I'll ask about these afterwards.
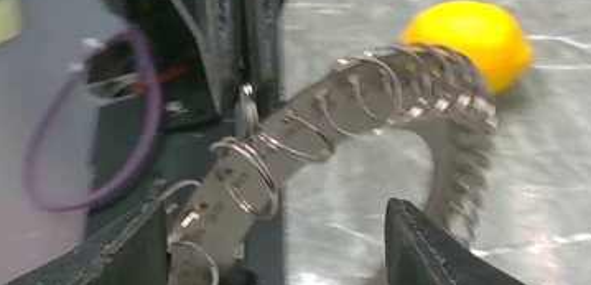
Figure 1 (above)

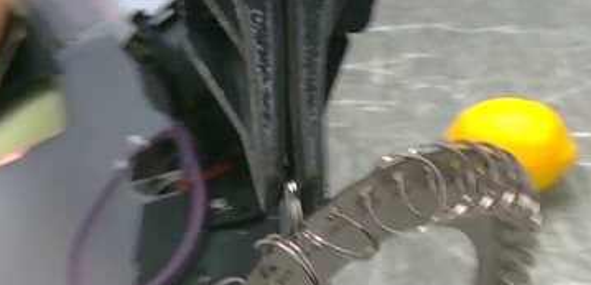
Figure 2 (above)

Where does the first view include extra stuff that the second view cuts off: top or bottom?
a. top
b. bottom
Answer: b
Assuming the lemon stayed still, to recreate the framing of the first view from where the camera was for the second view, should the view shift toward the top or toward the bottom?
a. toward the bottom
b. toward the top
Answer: a
